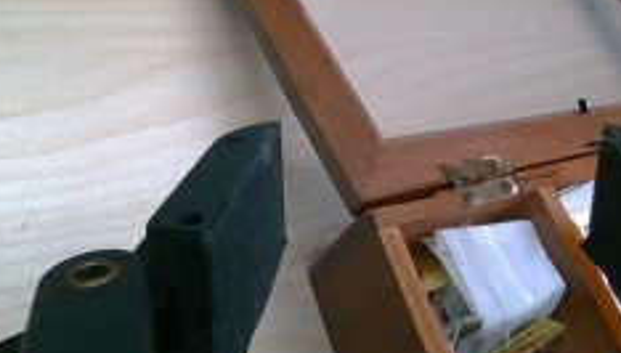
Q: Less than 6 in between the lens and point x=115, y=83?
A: no
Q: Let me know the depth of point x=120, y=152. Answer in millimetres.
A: ~195 mm
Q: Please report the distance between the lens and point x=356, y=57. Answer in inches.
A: ~9.5 in
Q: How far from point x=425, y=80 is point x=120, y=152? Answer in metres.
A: ~0.128 m
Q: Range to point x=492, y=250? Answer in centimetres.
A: ~16.8 cm
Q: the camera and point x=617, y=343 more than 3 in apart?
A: yes
